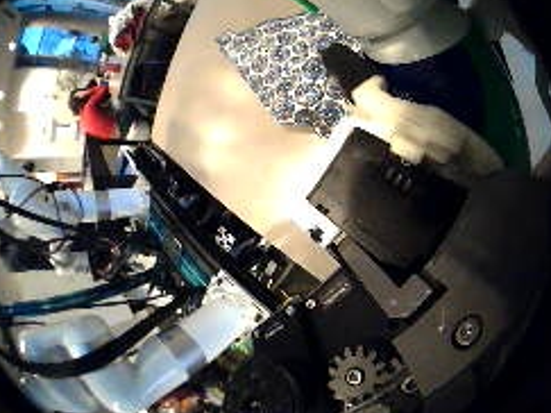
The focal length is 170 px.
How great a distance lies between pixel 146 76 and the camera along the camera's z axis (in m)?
1.547

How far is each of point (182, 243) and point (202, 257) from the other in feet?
0.254

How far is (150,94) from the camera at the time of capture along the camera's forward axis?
1.541 metres

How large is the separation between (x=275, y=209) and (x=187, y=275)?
0.332 meters

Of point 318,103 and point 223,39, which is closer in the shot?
point 318,103

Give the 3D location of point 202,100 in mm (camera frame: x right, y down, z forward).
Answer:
(-181, -266, 358)

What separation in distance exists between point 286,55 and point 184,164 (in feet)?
1.233

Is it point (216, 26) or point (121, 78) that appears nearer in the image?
point (216, 26)

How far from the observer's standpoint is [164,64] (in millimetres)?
1345

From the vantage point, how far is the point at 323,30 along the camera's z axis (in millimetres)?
168

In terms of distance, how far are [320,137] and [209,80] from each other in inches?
12.74

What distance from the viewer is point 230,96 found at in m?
0.318

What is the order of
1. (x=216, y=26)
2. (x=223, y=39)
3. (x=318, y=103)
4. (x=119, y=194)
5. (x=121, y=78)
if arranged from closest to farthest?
1. (x=318, y=103)
2. (x=223, y=39)
3. (x=216, y=26)
4. (x=119, y=194)
5. (x=121, y=78)

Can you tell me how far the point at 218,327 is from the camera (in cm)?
28.3

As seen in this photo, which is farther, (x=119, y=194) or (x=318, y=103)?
(x=119, y=194)

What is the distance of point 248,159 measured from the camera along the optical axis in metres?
0.328

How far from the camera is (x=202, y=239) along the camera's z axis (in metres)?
0.396

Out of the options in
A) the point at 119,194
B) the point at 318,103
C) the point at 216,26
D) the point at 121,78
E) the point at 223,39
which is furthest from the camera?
the point at 121,78

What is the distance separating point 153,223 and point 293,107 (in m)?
0.545

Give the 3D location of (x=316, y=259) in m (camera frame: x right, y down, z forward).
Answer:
(0.072, 0.095, 0.302)

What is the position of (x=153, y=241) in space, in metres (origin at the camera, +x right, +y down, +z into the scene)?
(-0.418, 0.138, 0.509)

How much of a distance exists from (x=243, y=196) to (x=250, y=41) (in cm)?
31.9

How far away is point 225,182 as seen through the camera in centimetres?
36.8
